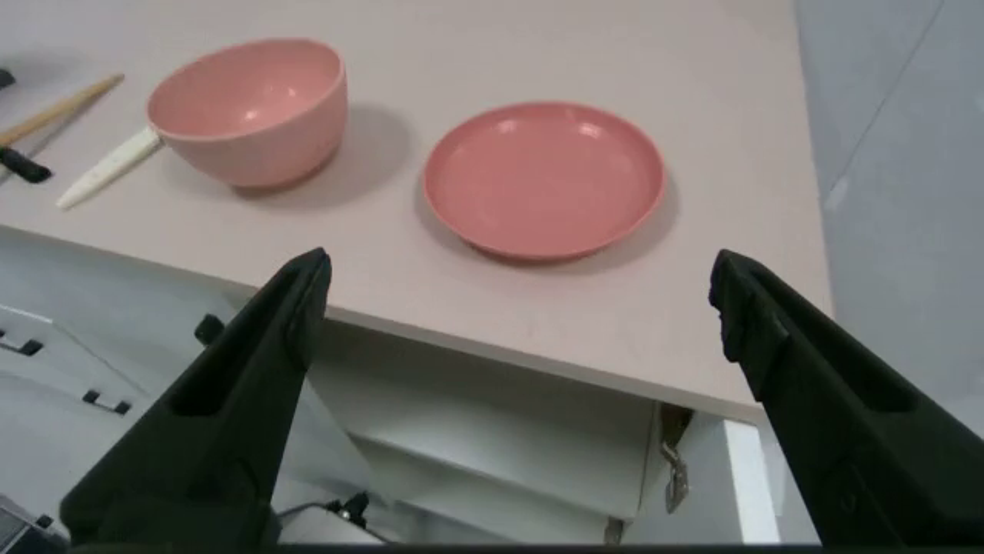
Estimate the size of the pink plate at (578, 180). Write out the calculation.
True span ≈ 16.6 cm
Endpoints: (425, 180), (663, 180)
Span in the image = 663 - 425 = 238 px
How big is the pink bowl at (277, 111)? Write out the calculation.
True span ≈ 14.5 cm
Endpoints: (156, 129), (346, 101)
Span in the image = sqrt((346 - 156)^2 + (129 - 101)^2) = 192 px
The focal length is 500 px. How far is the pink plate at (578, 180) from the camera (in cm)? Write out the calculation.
Depth = focal length * true span / span in the image = 500 * 16.6 / 238 = 34.9 cm
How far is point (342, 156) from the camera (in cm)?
41.8
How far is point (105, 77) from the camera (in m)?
0.562
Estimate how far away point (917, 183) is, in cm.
73.1
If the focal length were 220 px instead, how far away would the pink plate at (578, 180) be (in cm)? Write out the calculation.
Depth = focal length * true span / span in the image = 220 * 16.6 / 238 = 15.3 cm
